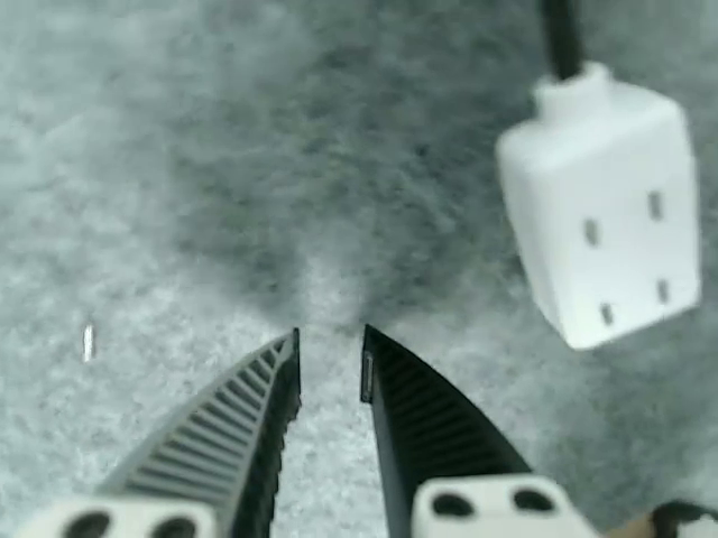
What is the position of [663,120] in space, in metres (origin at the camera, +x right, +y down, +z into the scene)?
(0.051, -0.023, 0.083)

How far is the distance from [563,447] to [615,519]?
0.039 m

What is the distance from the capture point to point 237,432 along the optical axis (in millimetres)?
90

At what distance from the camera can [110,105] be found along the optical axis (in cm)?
9.1

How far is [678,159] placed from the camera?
0.086 meters

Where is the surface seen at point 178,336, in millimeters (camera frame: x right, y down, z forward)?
(-40, 17, 120)

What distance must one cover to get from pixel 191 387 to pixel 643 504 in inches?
5.58

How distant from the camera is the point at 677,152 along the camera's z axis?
86 mm

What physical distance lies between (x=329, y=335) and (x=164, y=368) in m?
0.041

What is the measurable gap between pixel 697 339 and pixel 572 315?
0.177 feet

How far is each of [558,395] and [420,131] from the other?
8.1cm

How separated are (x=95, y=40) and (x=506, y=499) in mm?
97

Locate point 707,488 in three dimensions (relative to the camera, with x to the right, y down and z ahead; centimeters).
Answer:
(11.2, 7.0, 15.8)

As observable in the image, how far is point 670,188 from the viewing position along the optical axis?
8.9 cm

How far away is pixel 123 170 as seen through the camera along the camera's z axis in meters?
0.098

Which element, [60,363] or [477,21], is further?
[60,363]

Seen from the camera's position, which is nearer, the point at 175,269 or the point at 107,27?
the point at 107,27

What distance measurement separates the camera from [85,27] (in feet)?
0.281

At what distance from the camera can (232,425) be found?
0.092 meters

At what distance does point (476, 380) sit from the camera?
132 mm

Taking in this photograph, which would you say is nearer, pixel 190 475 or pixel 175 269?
pixel 190 475
